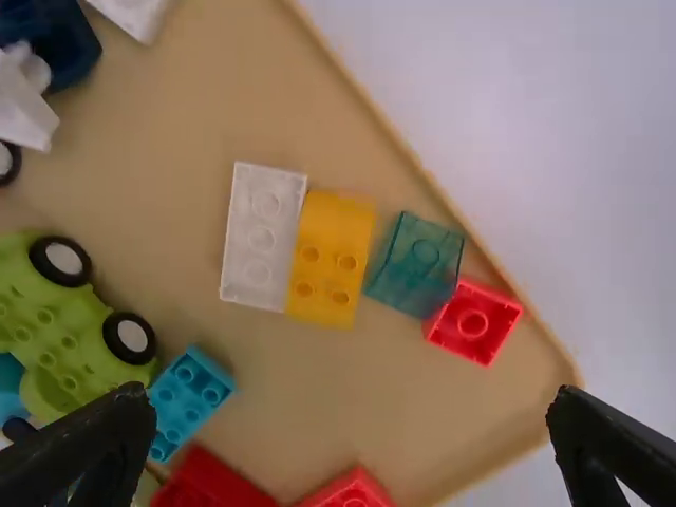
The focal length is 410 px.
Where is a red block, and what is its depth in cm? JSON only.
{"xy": [472, 326], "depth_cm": 18.3}
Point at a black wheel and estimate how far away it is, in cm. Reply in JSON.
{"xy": [130, 338], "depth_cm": 20.0}
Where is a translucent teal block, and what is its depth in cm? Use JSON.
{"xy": [412, 277], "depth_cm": 18.7}
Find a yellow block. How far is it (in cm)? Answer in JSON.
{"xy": [336, 224], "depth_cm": 17.6}
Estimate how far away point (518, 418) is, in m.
0.216
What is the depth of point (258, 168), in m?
0.178
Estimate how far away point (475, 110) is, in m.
0.179
